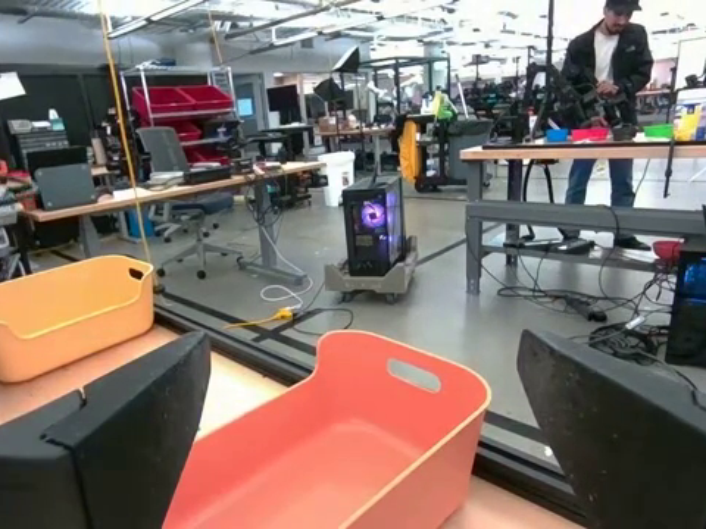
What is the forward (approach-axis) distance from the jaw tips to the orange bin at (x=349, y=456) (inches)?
7.2 inches
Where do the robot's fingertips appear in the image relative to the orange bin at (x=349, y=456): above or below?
above
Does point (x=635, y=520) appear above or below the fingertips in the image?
below
